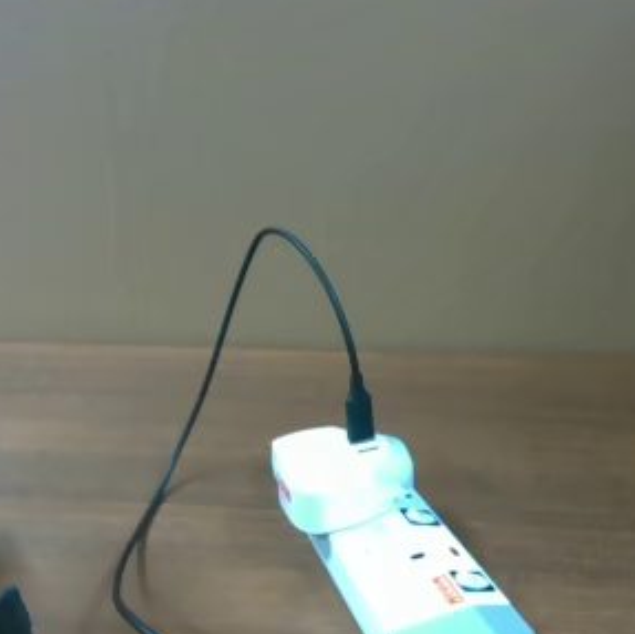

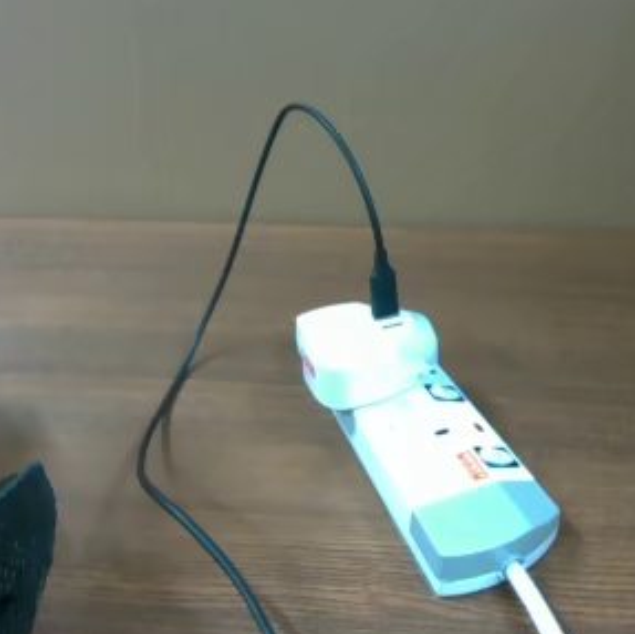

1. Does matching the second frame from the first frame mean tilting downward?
Yes.
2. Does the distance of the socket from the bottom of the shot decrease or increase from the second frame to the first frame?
Decrease.
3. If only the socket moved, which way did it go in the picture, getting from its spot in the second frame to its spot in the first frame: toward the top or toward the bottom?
Toward the bottom.
